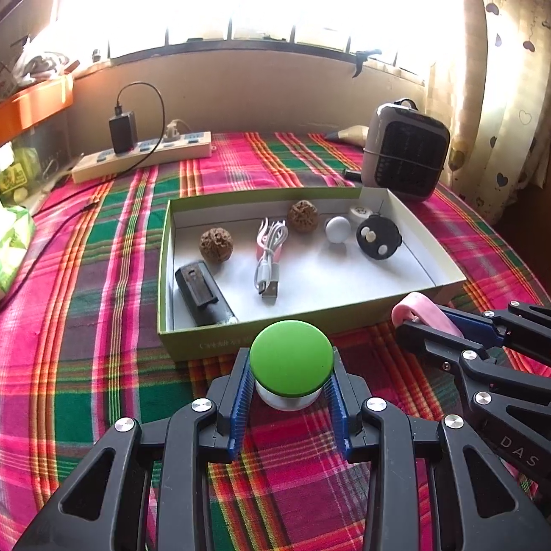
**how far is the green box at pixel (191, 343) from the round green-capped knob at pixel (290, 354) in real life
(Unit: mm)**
71mm.

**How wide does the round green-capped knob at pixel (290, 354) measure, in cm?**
3.3cm.

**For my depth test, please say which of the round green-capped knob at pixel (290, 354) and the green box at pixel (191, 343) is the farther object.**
The green box.

